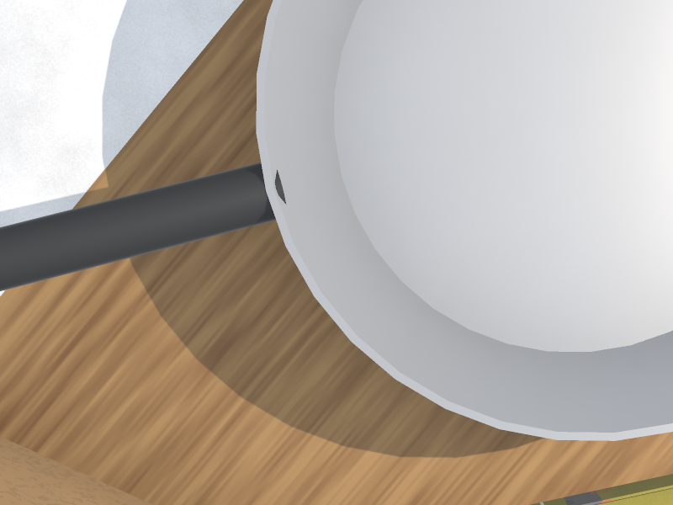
Estimate the distance from the camera to the spot at (300, 401).
A: 292 mm B: 102 mm C: 172 mm D: 494 mm
-> D
please estimate depth for the spot at (445, 8)
A: 482 mm B: 833 mm
-> A
How much distance separates the camera from the spot at (660, 306)?
A: 485 mm B: 297 mm C: 793 mm
-> A
Camera distance of the spot at (23, 324)?
A: 495 mm B: 702 mm
-> A
